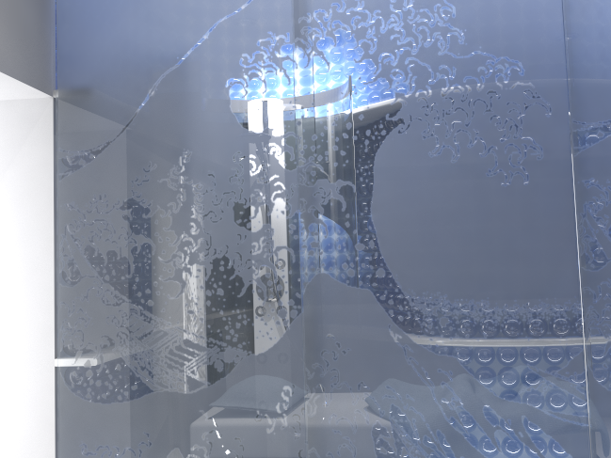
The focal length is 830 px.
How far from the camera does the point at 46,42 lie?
3475mm

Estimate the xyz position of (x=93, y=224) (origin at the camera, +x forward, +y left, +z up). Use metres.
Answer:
(3.47, 0.88, 0.02)

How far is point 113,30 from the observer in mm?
3486

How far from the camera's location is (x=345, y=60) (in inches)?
131

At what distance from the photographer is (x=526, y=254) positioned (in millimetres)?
3216

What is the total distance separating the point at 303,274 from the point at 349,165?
18.5 inches

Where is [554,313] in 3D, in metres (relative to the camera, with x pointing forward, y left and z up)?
(3.20, -0.95, -0.32)

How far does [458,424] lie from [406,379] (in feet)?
0.85

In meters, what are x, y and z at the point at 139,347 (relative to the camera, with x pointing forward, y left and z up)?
(3.43, 0.67, -0.48)

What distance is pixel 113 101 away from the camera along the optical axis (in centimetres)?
347

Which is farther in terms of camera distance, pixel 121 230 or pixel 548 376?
pixel 121 230

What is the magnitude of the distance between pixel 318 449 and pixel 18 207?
62.9 inches

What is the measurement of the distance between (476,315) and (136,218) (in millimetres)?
1421

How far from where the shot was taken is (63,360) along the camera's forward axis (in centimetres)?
347

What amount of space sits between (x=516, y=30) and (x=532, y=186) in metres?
0.62

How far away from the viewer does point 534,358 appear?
3.20 meters

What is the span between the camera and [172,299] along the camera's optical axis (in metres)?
3.41

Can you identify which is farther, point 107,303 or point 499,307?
point 107,303

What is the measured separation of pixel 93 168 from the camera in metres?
3.48

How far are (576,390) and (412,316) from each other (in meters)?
0.67

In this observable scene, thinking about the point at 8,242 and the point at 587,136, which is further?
the point at 8,242
